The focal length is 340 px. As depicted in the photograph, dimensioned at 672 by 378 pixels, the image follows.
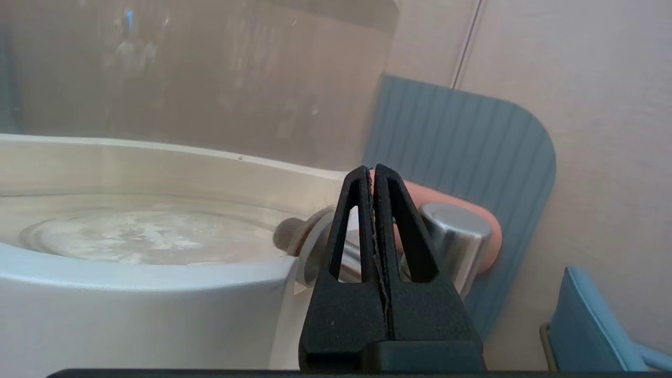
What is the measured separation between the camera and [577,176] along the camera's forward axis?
0.92 meters

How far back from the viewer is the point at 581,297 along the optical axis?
0.66 metres

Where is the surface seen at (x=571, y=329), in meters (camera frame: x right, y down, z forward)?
(0.485, 0.282, 0.700)

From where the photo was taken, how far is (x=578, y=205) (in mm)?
925

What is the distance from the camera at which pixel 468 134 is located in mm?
1015

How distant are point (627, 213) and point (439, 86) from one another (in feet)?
1.96

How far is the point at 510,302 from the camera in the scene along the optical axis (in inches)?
41.25

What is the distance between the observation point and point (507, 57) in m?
0.95

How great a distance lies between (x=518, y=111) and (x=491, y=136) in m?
0.10

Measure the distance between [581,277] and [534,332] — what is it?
1.305 ft

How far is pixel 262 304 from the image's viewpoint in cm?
12.2

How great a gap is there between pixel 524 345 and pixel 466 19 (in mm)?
999

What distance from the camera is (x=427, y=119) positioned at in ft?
3.48

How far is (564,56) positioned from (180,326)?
1091 mm

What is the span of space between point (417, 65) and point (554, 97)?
15.70 inches

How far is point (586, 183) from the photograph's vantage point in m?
0.91

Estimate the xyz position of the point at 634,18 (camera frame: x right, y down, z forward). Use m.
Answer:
(0.719, -0.420, 0.822)

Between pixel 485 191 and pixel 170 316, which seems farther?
pixel 485 191

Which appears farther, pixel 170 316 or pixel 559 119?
pixel 559 119

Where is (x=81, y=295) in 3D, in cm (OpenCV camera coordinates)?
(-7.5, 3.0, 10.1)
